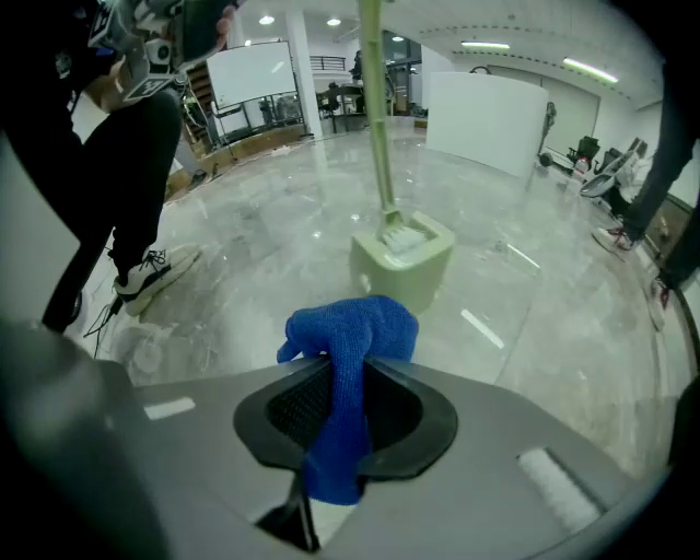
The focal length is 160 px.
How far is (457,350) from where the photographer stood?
0.172m

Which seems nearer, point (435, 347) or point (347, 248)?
point (435, 347)

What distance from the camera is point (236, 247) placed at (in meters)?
0.365

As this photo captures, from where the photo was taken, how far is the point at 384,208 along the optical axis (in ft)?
0.510

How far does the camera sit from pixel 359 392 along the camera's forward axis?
0.283ft

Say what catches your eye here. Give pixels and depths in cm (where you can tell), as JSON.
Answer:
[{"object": "brush handle", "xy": [377, 111]}, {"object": "blue cloth", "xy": [357, 327], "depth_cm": 10.2}, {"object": "holder", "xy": [404, 263], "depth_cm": 13.2}]

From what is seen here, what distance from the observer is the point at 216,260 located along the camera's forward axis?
34.3cm

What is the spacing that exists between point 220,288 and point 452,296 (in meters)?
0.420

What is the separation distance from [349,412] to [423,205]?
467 mm

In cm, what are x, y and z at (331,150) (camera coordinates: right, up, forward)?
(-15.6, 97.5, 112.4)

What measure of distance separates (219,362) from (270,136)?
3279mm

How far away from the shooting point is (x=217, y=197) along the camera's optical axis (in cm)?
73.6

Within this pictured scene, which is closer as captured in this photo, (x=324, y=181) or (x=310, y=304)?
(x=310, y=304)

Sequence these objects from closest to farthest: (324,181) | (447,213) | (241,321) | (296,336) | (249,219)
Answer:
(296,336) < (241,321) < (447,213) < (249,219) < (324,181)

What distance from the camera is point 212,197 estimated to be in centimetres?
76.1

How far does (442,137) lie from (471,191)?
2.601ft

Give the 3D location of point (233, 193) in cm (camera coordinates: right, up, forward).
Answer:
(-62.9, 42.9, 71.6)

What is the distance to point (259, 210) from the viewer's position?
49.4cm
